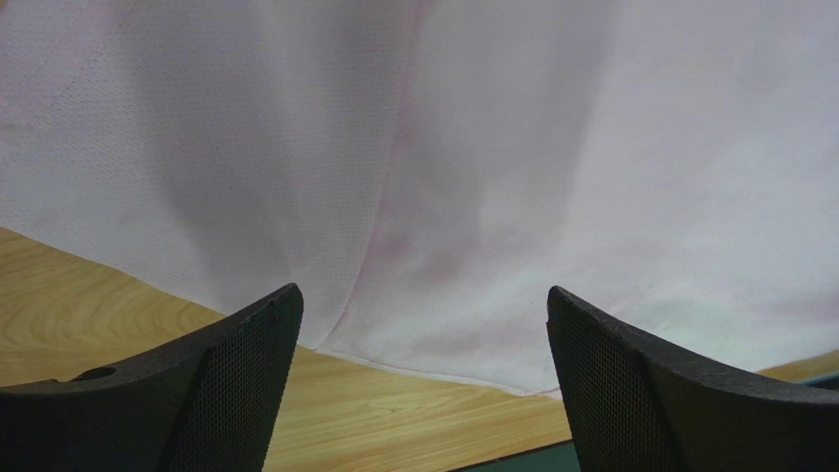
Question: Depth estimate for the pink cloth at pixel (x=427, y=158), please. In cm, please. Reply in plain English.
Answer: About 15.6 cm from the camera.

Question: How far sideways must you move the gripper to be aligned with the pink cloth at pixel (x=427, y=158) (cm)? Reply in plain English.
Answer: Should be 0.1 cm right.

